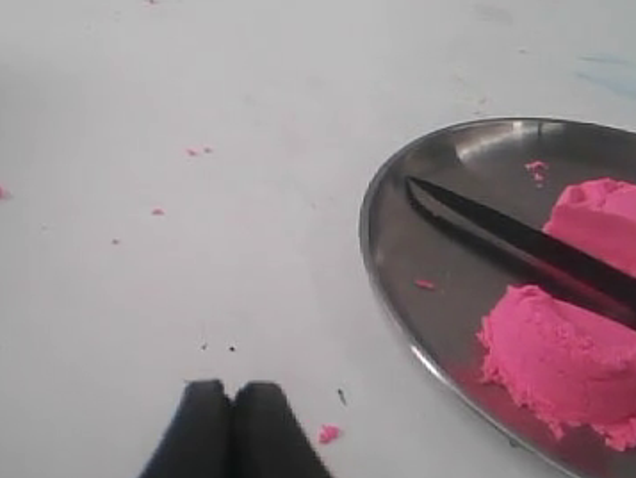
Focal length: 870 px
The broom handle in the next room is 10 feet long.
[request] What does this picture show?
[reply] A round metal plate with lumps of crumbly pink material and a dark, pointed utensil sits on a white surface scattered with pink crumbs, with dark gripper fingertips at the bottom edge.
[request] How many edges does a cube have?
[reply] 12 edges
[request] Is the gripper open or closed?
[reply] The gripper is closed.
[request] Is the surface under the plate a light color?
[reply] Yes, it is white.
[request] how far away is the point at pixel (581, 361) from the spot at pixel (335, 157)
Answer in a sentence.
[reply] The vector from the spot at pixel (335, 157) to the point at pixel (581, 361) has a length of 19.2 centimeters.
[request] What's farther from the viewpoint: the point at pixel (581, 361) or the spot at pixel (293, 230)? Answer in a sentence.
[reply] Measured from the camera, the farther of the point at pixel (581, 361) and the spot at pixel (293, 230) is the spot at pixel (293, 230).
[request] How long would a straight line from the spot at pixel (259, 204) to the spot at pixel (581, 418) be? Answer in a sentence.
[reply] The segment joining the spot at pixel (259, 204) and the spot at pixel (581, 418) has a length of 17.9 centimeters.
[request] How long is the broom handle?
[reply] 10 feet
